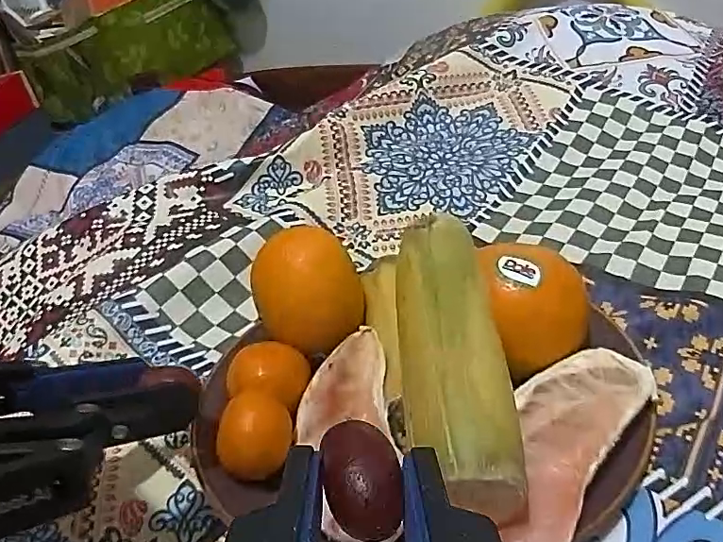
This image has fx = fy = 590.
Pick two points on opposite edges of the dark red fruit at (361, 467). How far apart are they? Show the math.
Physical size ≈ 2.7 cm
Edge pixels: (358, 420), (366, 541)
Size in pixels = √((366 - 358)² + (541 - 420)²) = 121 px
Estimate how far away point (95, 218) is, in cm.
39.4
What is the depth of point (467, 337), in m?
0.181
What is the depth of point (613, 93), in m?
0.400
